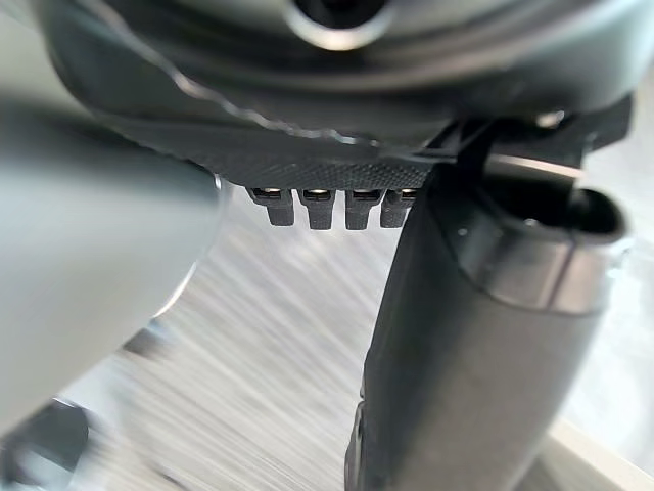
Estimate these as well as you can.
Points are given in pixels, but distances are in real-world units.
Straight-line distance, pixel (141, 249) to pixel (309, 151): 11.9 centimeters.
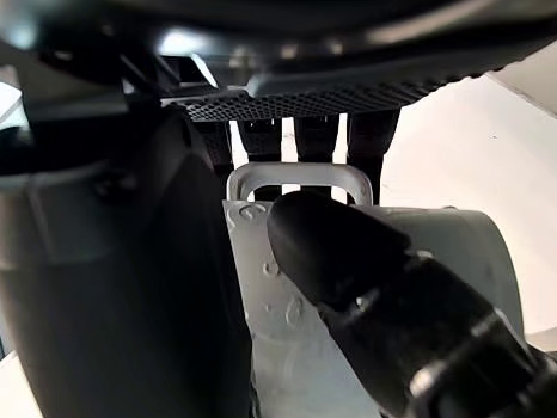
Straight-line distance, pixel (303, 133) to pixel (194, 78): 6.9 centimeters.
